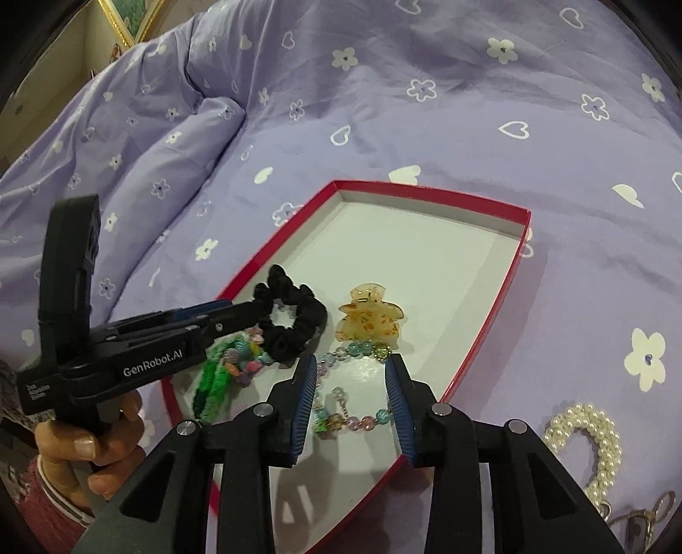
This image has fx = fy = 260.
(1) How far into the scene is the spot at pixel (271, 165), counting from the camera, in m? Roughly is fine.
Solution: 0.40 m
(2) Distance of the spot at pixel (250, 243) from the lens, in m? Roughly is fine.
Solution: 0.30 m
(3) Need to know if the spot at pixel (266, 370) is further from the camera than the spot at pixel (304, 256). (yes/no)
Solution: no
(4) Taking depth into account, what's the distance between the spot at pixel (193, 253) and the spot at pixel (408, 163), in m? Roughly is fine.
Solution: 0.34 m
